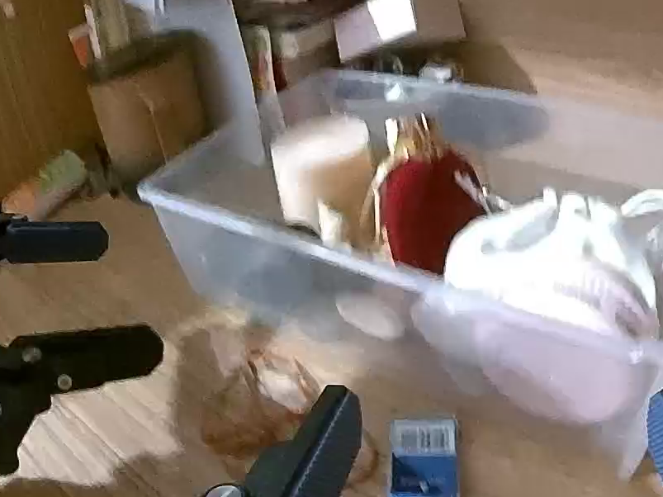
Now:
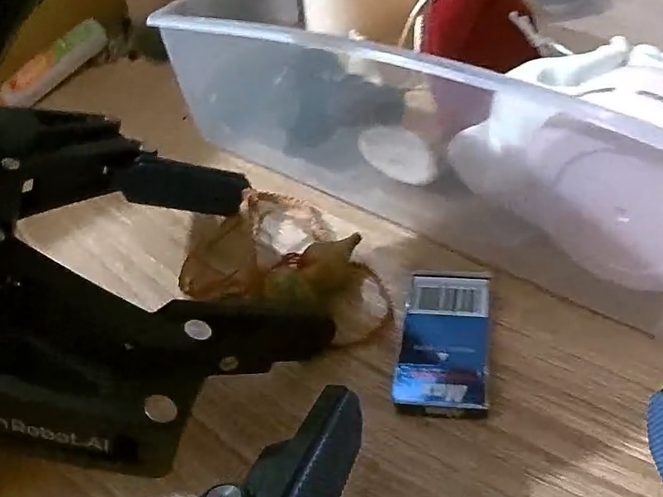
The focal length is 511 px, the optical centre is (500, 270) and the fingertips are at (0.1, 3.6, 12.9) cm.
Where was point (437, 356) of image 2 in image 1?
[420, 485]
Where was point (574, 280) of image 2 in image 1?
[521, 418]
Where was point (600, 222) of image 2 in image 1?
[535, 377]
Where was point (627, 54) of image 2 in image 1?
[557, 209]
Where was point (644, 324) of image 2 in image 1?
[580, 448]
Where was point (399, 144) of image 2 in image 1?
[369, 308]
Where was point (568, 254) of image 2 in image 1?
[513, 400]
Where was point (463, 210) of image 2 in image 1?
[428, 363]
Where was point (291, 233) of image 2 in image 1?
[286, 386]
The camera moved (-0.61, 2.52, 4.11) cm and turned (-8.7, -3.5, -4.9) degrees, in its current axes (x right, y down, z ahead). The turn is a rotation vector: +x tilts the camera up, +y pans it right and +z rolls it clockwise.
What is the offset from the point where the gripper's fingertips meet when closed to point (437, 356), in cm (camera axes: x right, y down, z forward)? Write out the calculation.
Same point in image 1: (420, 485)
Lens distortion: too large to triangulate
Depth ≈ 14.6 cm
Right of the camera = (x − centre x) × depth ÷ focal length = (437 − 500) × 14.6 ÷ 511 = -1.8 cm
Down from the camera = (y − centre y) × depth ÷ focal length = (356 − 270) × 14.6 ÷ 511 = 2.5 cm
From the fingertips = (right, down, depth) − fingertips = (-1.8, 2.5, 14.6) − (0.1, 3.6, 12.9) = (-1.9, -1.1, 1.7) cm
Between the fingers? no
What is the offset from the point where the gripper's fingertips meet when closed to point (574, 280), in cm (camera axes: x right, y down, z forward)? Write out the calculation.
Same point in image 1: (521, 418)
Lens distortion: too large to triangulate
Depth ≈ 15.8 cm
Right of the camera = (x − centre x) × depth ÷ focal length = (574 − 500) × 15.8 ÷ 511 = 2.3 cm
Down from the camera = (y − centre y) × depth ÷ focal length = (280 − 270) × 15.8 ÷ 511 = 0.3 cm
From the fingertips = (right, down, depth) − fingertips = (2.3, 0.3, 15.8) − (0.1, 3.6, 12.9) = (2.2, -3.3, 2.9) cm
Between the fingers? no
